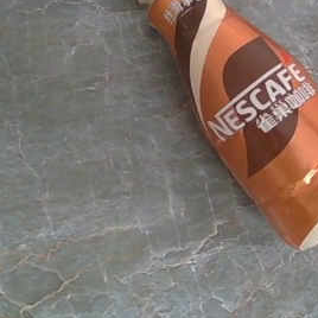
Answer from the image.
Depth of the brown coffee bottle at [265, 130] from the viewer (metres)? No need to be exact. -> I'd say 0.20 m.
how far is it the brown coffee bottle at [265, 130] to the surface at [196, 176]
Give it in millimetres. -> ~52 mm
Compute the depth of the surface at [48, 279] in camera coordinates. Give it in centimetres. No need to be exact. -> Roughly 20 cm.
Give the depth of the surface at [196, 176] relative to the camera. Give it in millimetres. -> 237 mm, roughly.
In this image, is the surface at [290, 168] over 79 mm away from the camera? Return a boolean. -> True
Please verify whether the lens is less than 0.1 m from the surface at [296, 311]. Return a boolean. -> False
